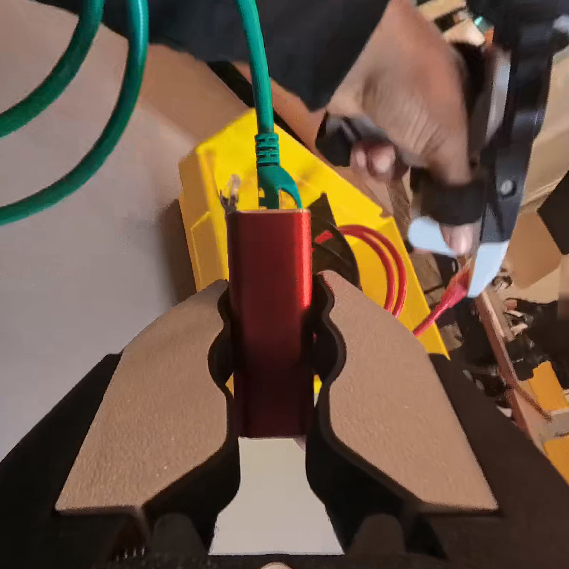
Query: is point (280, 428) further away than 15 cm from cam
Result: no
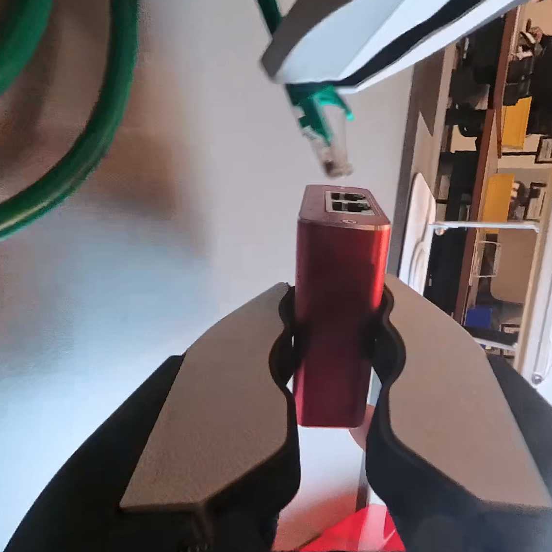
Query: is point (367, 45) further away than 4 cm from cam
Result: yes
